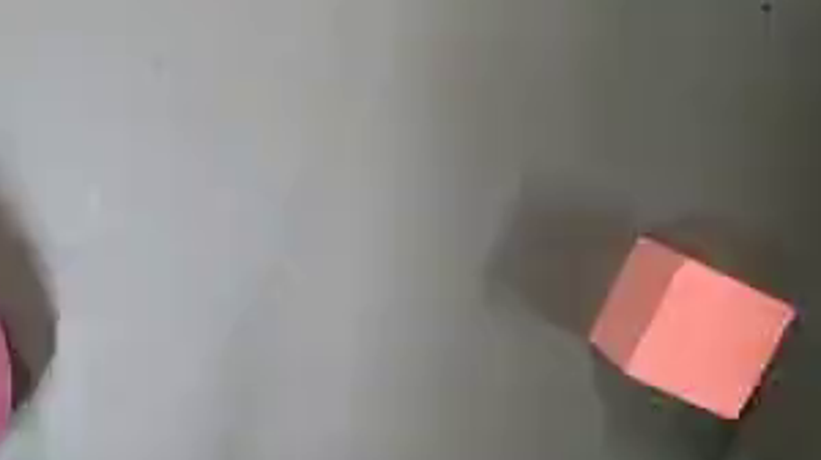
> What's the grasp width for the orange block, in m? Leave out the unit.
0.080
